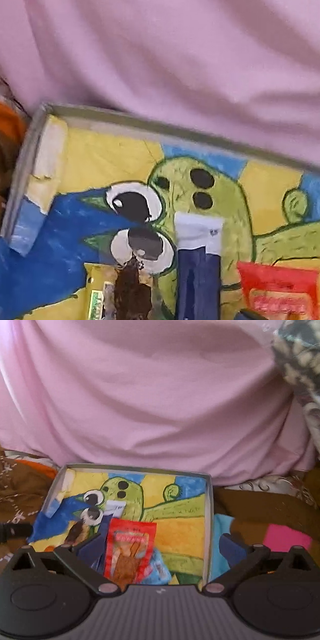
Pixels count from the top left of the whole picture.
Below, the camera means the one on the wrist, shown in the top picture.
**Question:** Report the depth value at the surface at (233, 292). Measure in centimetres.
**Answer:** It's 33.0 cm away.

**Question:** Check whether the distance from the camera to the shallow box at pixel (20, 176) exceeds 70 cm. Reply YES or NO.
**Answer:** NO

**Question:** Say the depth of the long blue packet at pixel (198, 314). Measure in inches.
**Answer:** Depth: 11.5 in.

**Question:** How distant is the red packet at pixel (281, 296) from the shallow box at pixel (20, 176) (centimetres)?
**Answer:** About 22.8 cm apart.

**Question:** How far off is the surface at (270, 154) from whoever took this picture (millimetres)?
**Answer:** 400 mm, roughly.

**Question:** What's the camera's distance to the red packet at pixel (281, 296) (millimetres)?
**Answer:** I'd say 291 mm.

